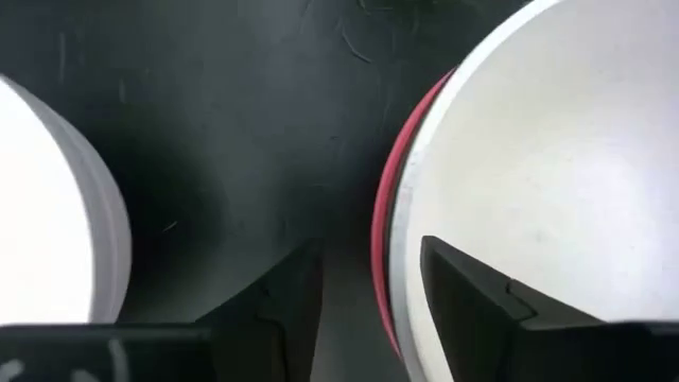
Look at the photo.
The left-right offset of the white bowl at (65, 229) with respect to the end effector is 91 millimeters left.
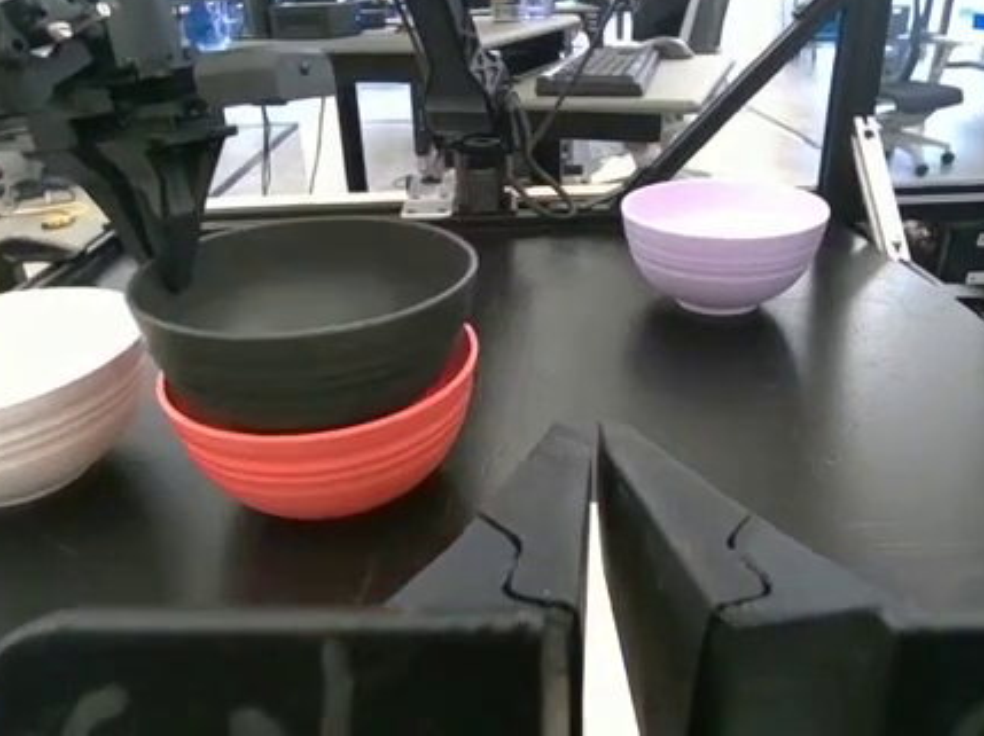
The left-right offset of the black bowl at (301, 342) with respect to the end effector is 94 millimeters left.
